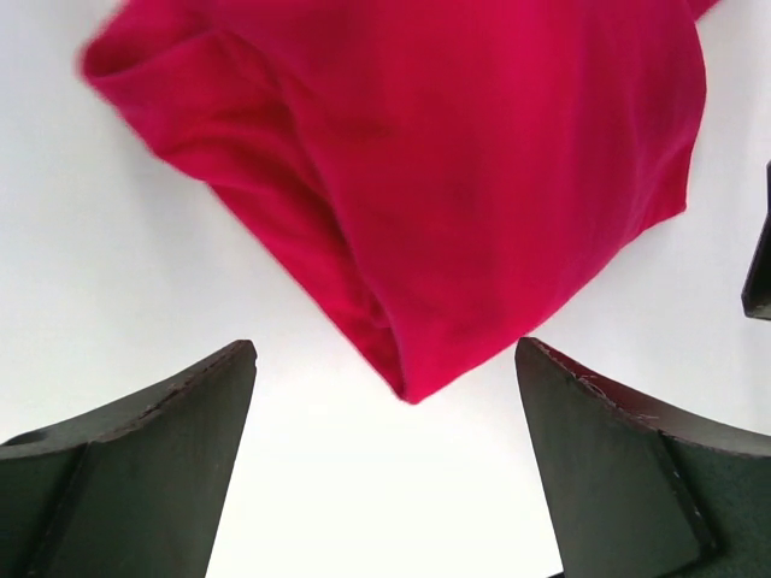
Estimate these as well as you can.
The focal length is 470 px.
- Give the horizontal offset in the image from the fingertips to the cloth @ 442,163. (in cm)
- right 2.4 cm
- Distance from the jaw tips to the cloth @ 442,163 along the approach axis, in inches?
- 2.6 in
